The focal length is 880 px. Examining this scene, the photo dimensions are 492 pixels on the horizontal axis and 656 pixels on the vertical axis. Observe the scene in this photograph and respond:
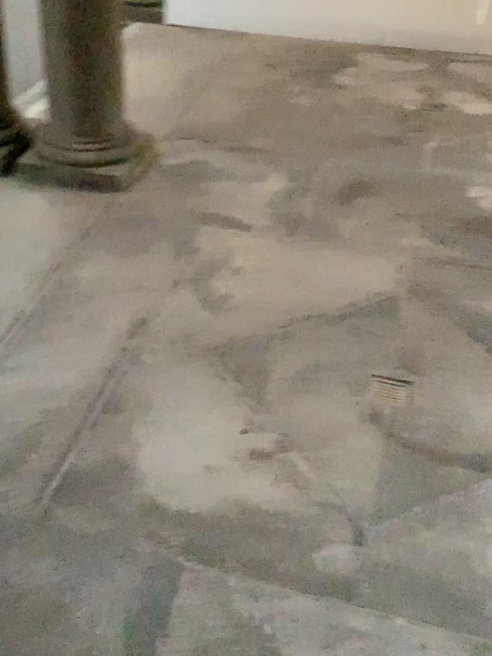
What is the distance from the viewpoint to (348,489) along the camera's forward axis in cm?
291

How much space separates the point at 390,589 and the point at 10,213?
2632 millimetres

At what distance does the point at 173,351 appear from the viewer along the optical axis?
3.46m

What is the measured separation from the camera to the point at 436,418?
322 cm

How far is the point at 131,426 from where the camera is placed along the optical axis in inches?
122

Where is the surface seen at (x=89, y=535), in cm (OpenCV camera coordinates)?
(-47, 62, 269)

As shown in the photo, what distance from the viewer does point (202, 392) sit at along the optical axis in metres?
3.27

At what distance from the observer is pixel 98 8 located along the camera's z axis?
13.7 ft

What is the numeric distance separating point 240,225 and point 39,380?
144 centimetres

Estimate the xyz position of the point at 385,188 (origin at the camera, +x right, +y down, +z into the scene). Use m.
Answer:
(0.74, -0.74, 4.70)

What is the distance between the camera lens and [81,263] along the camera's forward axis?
3.93 metres

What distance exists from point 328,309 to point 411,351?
1.32ft

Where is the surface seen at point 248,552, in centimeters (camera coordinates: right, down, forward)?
(1, 66, 268)

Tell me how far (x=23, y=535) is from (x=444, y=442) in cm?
143

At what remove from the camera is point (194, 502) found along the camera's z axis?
2825 millimetres

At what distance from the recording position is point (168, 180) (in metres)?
4.64
